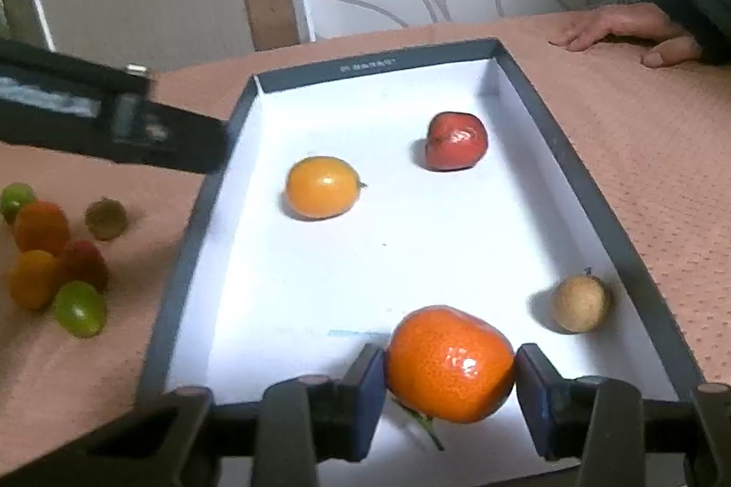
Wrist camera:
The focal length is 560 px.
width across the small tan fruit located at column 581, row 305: 23 mm
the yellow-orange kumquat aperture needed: 40 mm
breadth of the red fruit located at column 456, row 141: 34 mm
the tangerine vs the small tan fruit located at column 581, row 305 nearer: the tangerine
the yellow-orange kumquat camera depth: 267 mm
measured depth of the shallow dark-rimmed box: 225 mm
